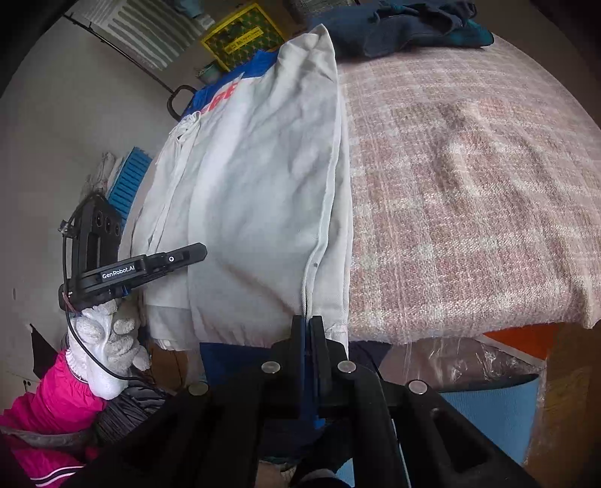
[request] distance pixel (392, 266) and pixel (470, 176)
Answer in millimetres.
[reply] 95 mm
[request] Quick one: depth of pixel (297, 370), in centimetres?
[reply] 7.5 cm
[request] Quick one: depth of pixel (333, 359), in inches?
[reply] 3.3 in
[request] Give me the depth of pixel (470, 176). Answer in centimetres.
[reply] 13.2 cm
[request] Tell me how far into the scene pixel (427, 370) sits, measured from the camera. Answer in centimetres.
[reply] 36.0 cm
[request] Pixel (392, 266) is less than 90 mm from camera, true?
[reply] No
